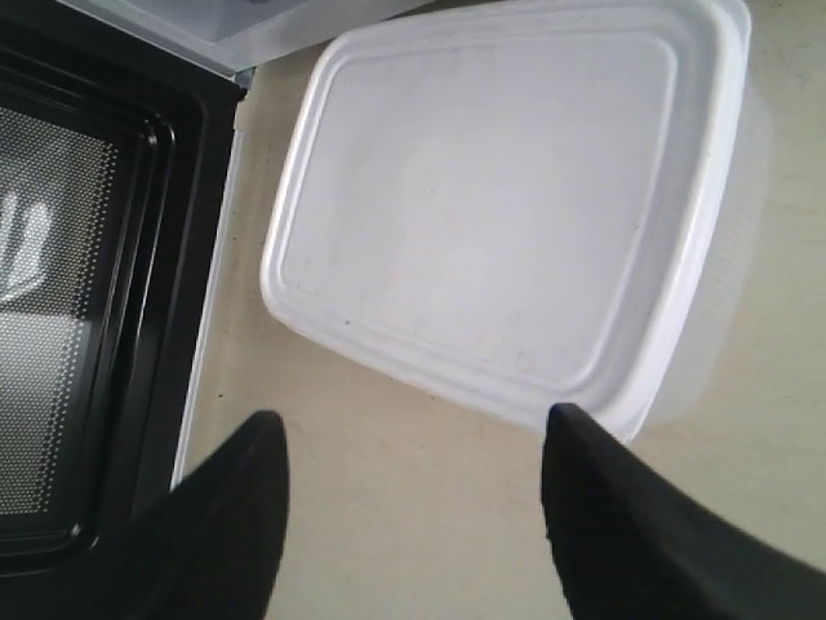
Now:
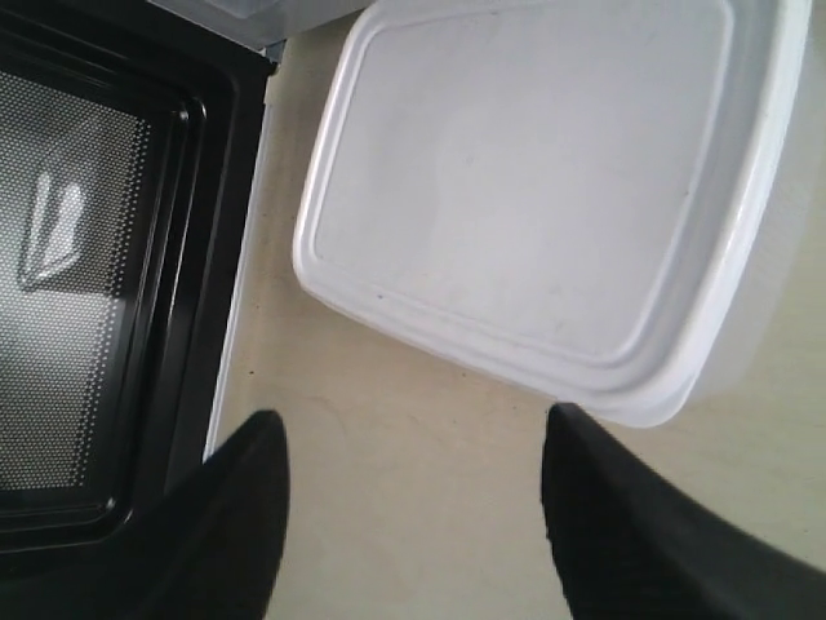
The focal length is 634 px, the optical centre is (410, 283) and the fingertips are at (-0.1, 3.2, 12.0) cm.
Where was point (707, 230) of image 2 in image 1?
[656, 263]
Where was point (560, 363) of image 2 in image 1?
[522, 389]
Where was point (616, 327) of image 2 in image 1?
[574, 354]
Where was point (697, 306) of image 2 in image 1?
[649, 335]
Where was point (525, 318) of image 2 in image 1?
[488, 344]
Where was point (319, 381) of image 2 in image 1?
[289, 406]
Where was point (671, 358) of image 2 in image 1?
[627, 385]
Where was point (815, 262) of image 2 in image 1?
[760, 294]
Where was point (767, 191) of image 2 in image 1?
[711, 228]
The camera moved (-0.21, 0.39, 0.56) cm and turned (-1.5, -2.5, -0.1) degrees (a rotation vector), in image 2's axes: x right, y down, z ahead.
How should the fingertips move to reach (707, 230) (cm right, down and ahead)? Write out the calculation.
In image 1: (656, 263)
Lens distortion: small
With the camera's turn undone = (656, 263) rotated by (1.5, 2.5, 0.1) degrees = (689, 246)
Disparity in x = 689 − 707 = -18 px
Pixels from centre = 689 − 410 = 279 px
Depth = (focal length × move right − pixels from centre × move ahead) ÷ disparity = (634 × (-0.21) − 279 × 0.56) ÷ (-18) = (-133.14 − 156.24) ÷ (-18) = -289.38 ÷ (-18) = 16.1 cm
Right of the camera = (x − centre x) × depth ÷ focal length = (707 − 410) × 16.1 ÷ 634 = 7.5 cm
Down from the camera = (y − centre y) × depth ÷ focal length = (230 − 283) × 16.1 ÷ 634 = -1.3 cm
Offset = (right, down, depth) − fingertips = (7.5, -1.3, 16.1) − (-0.1, 3.2, 12.0) = (7.6, -4.5, 4.1) cm
If I closed now, would that point be between the fingertips? no
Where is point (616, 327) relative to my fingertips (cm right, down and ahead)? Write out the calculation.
In image 1: (574, 354)
Lens distortion: small
With the camera's turn undone = (574, 354) rotated by (1.5, 2.5, 0.1) degrees = (603, 338)
Disparity in x = 603 − 616 = -13 px
Pixels from centre = 603 − 410 = 193 px
Depth = (focal length × move right − pixels from centre × move ahead) ÷ disparity = (634 × (-0.21) − 193 × 0.56) ÷ (-13) = (-133.14 − 108.08) ÷ (-13) = -241.22 ÷ (-13) = 18.6 cm
Right of the camera = (x − centre x) × depth ÷ focal length = (616 − 410) × 18.6 ÷ 634 = 6.0 cm
Down from the camera = (y − centre y) × depth ÷ focal length = (327 − 283) × 18.6 ÷ 634 = 1.3 cm
Offset = (right, down, depth) − fingertips = (6.0, 1.3, 18.6) − (-0.1, 3.2, 12.0) = (6.1, -1.9, 6.6) cm
If I closed now, would that point be between the fingertips? no
